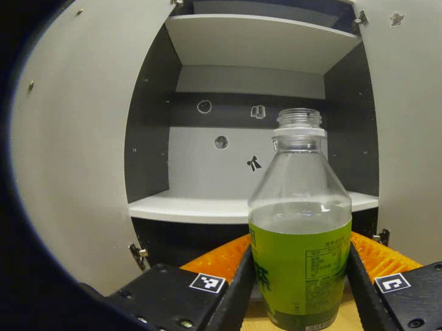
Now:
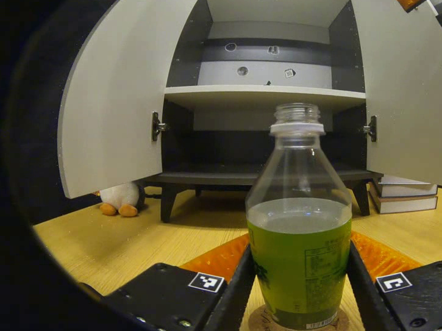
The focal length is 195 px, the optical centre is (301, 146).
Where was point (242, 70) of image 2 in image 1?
[221, 141]
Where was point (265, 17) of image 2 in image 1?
[247, 62]
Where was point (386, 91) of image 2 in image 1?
[410, 209]
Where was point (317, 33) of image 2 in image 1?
[311, 83]
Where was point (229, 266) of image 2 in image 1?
on the gripper
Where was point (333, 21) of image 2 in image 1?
[333, 67]
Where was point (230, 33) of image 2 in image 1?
[203, 84]
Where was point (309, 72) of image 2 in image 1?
hidden
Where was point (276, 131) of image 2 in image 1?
moved
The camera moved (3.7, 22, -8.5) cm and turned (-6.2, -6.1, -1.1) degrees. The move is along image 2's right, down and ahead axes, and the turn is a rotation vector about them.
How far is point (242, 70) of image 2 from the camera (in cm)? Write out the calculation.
Match in image 1: (221, 141)
Lens distortion: too large to triangulate
Depth by eye: about 59.9 cm
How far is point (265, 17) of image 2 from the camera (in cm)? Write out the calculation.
Match in image 1: (247, 62)
Lens distortion: too large to triangulate
Depth by eye: about 58.1 cm
